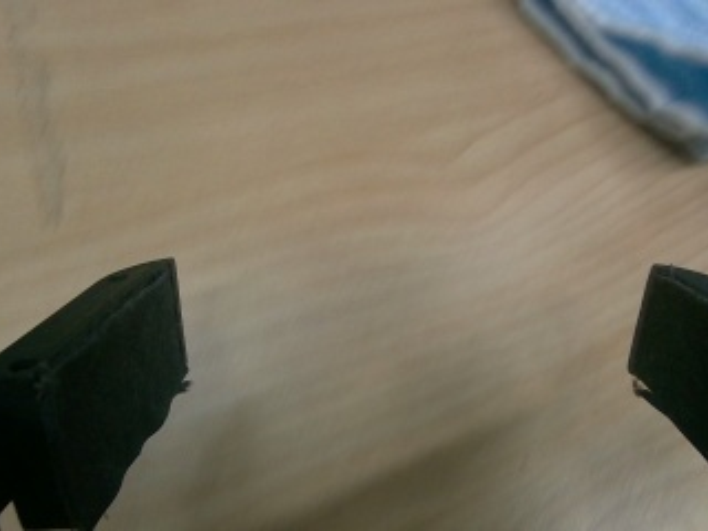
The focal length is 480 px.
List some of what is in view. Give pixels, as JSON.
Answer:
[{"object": "folded cloth", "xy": [702, 67]}]

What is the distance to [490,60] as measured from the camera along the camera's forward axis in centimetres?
19.0

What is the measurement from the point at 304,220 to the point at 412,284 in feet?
0.124

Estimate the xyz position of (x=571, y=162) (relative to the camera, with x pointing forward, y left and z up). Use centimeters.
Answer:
(16.8, -7.7, 3.7)

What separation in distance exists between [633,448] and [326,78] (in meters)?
0.152

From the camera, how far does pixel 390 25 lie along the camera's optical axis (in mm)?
196

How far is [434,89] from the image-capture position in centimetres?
17.8

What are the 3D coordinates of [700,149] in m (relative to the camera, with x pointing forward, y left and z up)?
(0.175, -0.129, 0.043)

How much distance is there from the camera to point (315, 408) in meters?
0.118

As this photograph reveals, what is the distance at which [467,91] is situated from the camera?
0.589ft

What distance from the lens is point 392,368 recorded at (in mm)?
124

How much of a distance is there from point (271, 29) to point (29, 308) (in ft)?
0.432

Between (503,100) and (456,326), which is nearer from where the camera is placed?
(456,326)

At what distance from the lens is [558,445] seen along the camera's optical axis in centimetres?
11.8

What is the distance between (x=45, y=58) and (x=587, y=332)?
0.201m

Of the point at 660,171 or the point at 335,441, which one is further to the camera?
the point at 660,171

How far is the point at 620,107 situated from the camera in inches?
7.30

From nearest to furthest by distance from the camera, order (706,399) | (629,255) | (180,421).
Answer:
(706,399) < (180,421) < (629,255)
